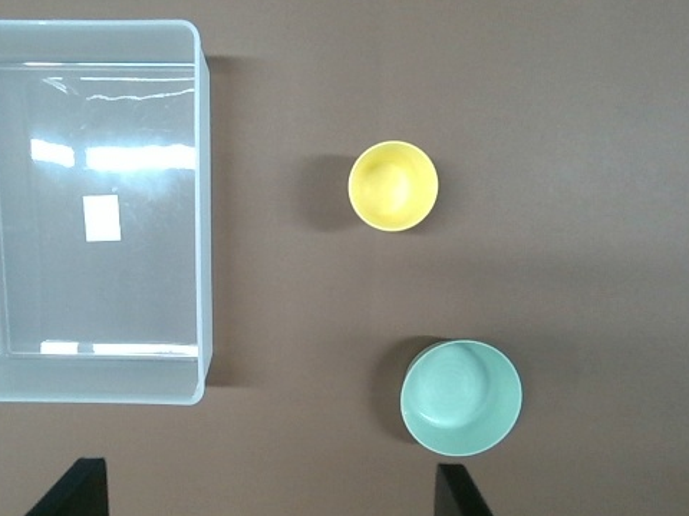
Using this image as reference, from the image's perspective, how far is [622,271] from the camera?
1.940ft

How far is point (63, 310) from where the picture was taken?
557 mm

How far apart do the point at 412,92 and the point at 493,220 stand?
15.1cm

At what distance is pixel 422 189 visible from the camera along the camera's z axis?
0.536 metres

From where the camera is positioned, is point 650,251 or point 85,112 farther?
point 650,251

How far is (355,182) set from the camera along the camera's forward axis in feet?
1.740

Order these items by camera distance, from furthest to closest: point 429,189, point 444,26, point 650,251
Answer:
point 650,251 > point 444,26 > point 429,189

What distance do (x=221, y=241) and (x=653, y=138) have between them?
17.54 inches

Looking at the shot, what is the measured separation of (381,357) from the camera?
58.4cm

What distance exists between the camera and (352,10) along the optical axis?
0.548 metres

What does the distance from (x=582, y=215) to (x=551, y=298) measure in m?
0.090

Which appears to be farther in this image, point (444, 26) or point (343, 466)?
point (343, 466)

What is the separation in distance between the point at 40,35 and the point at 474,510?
50.3cm

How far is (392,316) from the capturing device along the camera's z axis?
581 millimetres

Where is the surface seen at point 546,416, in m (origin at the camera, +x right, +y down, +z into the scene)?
(0.216, 0.171, 0.603)

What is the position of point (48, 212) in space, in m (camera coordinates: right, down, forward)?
(-0.301, -0.046, 0.546)

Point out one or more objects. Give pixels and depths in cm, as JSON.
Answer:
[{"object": "yellow cup", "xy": [392, 187], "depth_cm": 56.3}, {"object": "small white label", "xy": [102, 220], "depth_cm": 55.1}, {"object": "brown desk", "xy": [619, 79], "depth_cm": 57.1}, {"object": "mint-green bowl", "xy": [461, 396], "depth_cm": 59.4}]

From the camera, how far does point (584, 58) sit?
567mm
